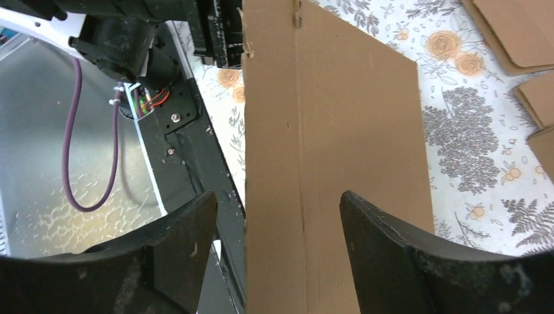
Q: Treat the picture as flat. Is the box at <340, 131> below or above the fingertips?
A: above
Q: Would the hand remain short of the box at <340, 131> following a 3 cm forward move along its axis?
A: yes
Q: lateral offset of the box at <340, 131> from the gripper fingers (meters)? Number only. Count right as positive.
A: 0.044
